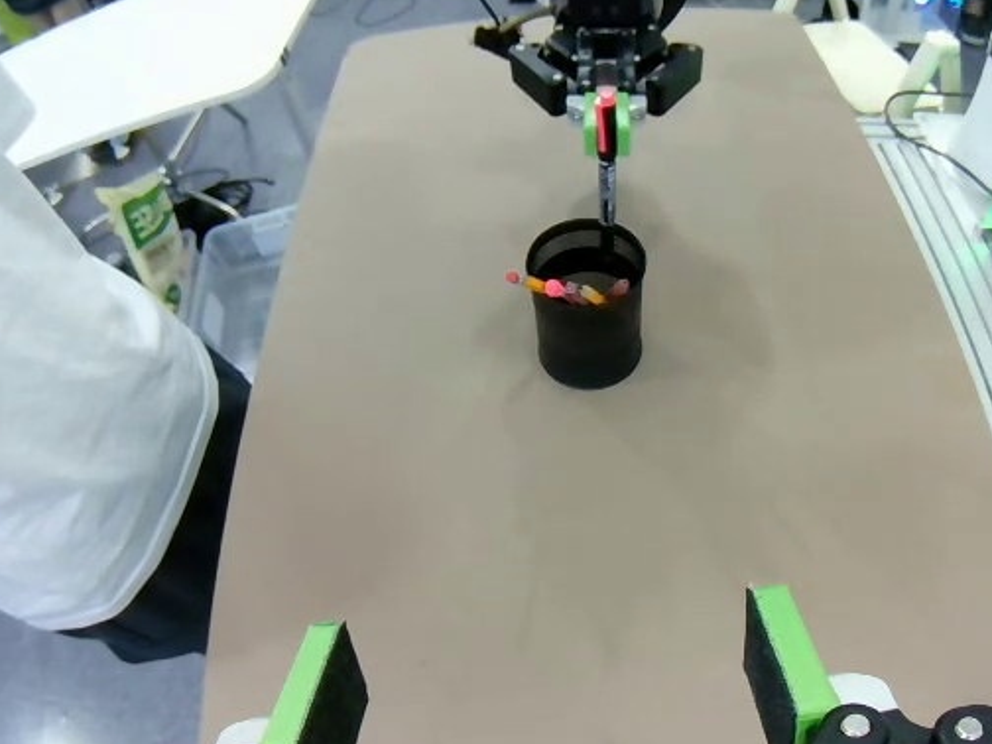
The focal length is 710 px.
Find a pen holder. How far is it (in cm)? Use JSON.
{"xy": [589, 343], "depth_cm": 49.1}
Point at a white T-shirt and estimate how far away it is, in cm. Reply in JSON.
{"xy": [60, 396], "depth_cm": 49.5}
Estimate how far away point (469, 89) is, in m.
0.756
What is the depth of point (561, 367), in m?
0.527
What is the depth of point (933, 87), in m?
0.933
